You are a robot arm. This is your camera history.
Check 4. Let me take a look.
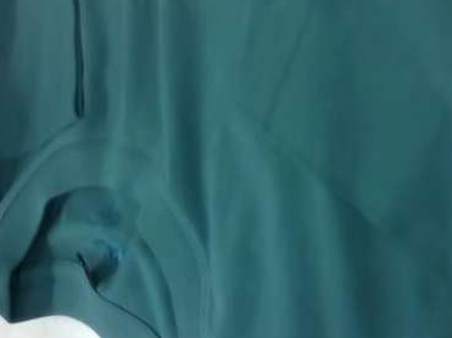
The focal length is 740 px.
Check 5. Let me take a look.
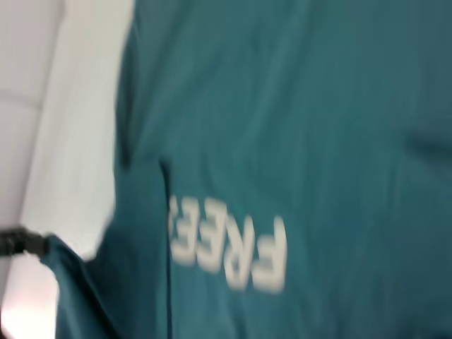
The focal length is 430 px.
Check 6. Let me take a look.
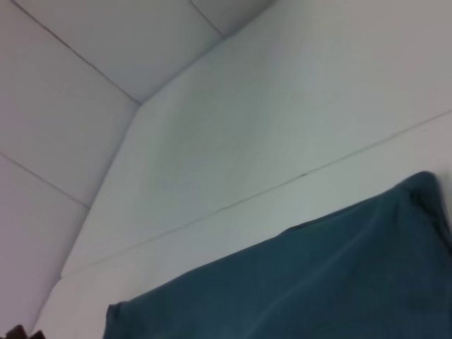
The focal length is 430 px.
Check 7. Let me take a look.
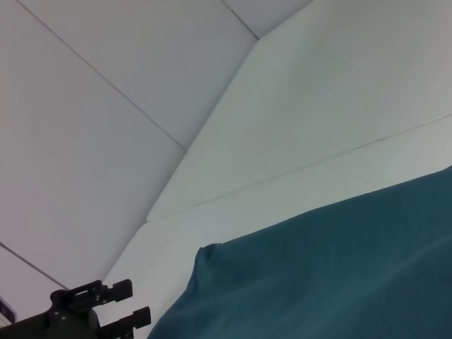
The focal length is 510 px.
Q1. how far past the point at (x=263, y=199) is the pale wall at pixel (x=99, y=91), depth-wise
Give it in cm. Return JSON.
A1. {"result_cm": 40.0}

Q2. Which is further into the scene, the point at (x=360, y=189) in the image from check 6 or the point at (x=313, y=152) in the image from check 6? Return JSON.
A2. {"result": "point at (x=313, y=152) in the image from check 6"}

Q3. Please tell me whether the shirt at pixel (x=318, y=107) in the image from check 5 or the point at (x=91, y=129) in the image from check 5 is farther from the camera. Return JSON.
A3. {"result": "point at (x=91, y=129) in the image from check 5"}

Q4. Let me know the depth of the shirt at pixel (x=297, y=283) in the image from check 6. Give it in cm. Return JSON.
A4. {"result_cm": 42.4}

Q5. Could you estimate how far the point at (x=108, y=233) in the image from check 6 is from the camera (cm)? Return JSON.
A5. {"result_cm": 93.6}

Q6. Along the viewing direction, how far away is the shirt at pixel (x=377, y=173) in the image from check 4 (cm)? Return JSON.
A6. {"result_cm": 23.0}

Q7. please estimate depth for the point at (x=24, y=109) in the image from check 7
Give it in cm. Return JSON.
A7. {"result_cm": 99.5}

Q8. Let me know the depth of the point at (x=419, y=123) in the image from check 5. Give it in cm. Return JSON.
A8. {"result_cm": 27.1}

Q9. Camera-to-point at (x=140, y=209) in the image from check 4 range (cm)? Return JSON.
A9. {"result_cm": 33.7}

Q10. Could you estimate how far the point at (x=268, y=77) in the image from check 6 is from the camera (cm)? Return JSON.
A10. {"result_cm": 80.1}

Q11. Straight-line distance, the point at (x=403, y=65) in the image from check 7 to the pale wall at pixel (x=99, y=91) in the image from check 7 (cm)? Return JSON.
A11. {"result_cm": 66.6}

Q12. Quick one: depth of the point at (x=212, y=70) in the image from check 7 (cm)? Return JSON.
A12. {"result_cm": 127.3}

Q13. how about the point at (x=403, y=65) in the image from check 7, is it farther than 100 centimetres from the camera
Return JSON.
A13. {"result": false}

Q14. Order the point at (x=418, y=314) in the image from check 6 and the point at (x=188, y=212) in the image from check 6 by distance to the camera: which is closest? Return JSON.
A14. {"result": "point at (x=418, y=314) in the image from check 6"}

